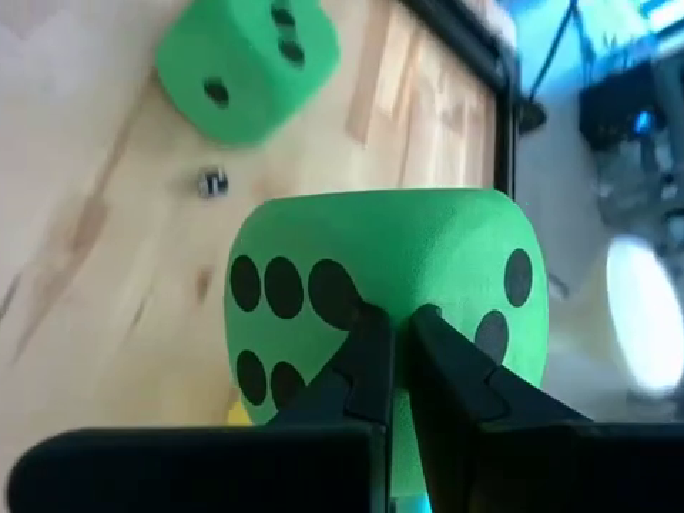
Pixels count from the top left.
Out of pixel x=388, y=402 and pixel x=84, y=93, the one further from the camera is pixel x=84, y=93.
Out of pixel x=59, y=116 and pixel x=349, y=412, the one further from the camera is pixel x=59, y=116.
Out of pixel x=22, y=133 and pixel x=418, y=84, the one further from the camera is pixel x=418, y=84.
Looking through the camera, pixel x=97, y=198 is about 10in away.
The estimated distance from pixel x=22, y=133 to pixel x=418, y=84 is 14in.
